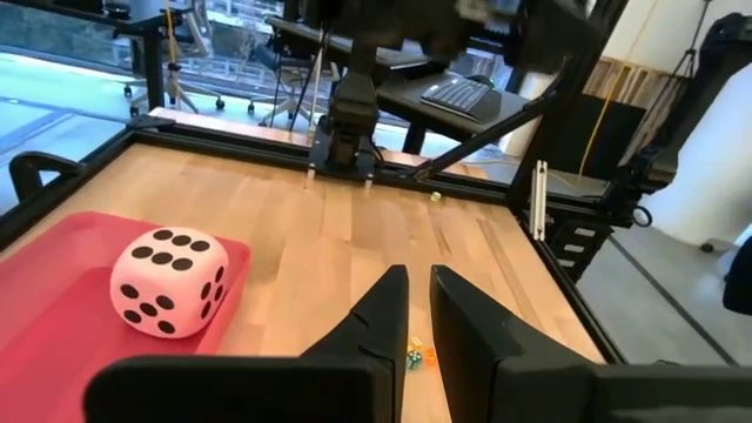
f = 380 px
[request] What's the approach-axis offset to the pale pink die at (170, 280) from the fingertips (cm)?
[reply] The forward offset of the pale pink die at (170, 280) from the gripper's fingertips along the approach axis is 19.0 cm.
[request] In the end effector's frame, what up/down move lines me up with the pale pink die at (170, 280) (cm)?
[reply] The gripper's vertical error to the pale pink die at (170, 280), expressed in its own frame, is 10.8 cm down.
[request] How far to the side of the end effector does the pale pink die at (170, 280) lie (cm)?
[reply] For the fingers to line up with the pale pink die at (170, 280), the hand should shift 19.1 cm left.
